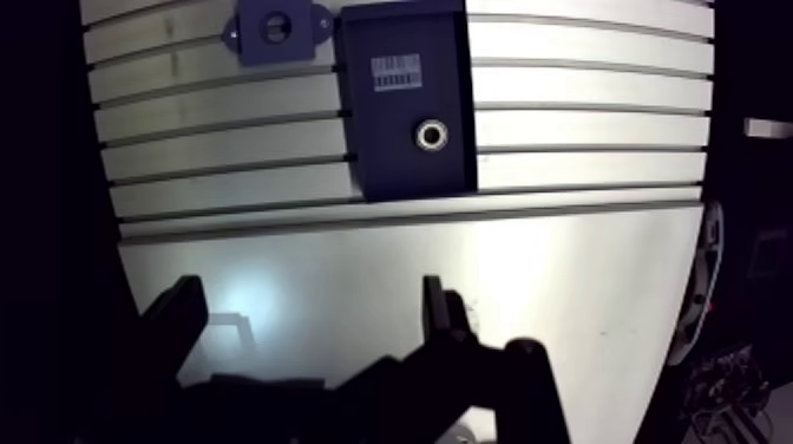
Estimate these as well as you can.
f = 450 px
- estimated depth of the white barcode label: 453 mm.
- the white barcode label - width: 50 mm.
